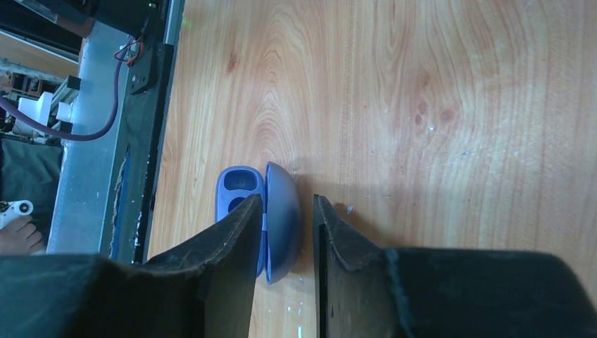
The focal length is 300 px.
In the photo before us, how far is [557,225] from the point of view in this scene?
9.2cm

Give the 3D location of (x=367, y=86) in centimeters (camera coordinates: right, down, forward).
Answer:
(3.5, -4.0, 14.8)

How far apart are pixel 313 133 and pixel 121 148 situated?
0.344 m

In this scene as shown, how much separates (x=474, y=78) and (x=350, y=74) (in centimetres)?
5.9

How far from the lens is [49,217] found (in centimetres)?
80.1

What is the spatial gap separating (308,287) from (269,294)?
3.0 cm

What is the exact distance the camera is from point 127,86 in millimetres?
421

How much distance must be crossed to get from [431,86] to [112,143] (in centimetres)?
45.5

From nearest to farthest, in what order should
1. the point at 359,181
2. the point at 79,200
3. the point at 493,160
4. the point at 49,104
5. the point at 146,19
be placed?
the point at 493,160
the point at 359,181
the point at 146,19
the point at 79,200
the point at 49,104

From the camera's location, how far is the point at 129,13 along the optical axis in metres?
0.357

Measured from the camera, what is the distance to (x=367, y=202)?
0.455 feet

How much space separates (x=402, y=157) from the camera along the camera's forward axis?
13.0cm

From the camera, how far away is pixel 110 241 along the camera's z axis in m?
0.377

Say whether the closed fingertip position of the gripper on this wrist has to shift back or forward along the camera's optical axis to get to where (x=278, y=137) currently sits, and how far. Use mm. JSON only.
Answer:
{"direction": "forward", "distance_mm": 40}

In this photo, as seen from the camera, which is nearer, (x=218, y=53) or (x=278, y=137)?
(x=278, y=137)

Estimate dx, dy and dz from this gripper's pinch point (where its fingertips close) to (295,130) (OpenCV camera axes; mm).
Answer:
(6, -40, 31)

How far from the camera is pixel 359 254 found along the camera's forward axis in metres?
0.075

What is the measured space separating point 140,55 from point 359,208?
1.233ft

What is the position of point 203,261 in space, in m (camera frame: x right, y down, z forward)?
(-0.022, 0.022, 0.072)

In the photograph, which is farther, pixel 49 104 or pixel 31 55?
pixel 31 55

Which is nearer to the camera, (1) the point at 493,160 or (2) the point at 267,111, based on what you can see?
(1) the point at 493,160

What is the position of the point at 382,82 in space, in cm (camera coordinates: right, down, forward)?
(4.1, -4.0, 14.3)

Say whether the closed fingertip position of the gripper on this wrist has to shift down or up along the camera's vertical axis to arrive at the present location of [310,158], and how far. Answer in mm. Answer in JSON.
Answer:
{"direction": "up", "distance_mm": 23}

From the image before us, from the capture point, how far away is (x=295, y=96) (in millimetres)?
185

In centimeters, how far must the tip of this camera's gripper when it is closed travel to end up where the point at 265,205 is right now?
1.0

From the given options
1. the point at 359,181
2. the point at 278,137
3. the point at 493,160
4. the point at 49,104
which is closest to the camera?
the point at 493,160
